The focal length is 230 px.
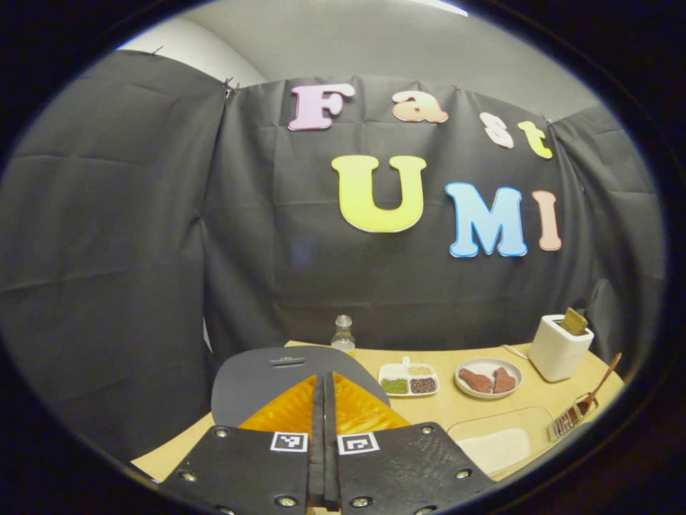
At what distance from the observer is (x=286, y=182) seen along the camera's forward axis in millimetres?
810

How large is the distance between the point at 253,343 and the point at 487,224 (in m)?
1.11

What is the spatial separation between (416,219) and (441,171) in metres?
0.27

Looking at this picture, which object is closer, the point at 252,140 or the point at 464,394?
the point at 464,394

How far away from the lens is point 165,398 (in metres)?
0.48

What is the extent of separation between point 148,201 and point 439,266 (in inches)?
42.76

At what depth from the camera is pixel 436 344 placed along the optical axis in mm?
798

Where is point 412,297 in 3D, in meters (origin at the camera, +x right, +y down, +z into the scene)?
(0.258, 0.164, 0.802)

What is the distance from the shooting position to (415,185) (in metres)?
0.77

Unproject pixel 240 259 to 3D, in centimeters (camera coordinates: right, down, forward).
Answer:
(-39.6, 0.7, 82.0)

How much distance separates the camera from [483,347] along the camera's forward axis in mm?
774

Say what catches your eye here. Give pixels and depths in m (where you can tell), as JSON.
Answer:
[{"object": "rice cooker", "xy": [290, 372], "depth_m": 0.288}, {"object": "chopstick holder", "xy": [572, 418]}]

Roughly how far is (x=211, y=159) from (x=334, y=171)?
0.59 metres

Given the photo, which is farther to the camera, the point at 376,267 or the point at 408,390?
the point at 376,267

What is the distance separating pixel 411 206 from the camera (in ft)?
2.54

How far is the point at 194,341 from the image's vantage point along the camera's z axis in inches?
27.92

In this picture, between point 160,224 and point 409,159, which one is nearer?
point 160,224

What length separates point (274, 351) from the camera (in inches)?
13.65
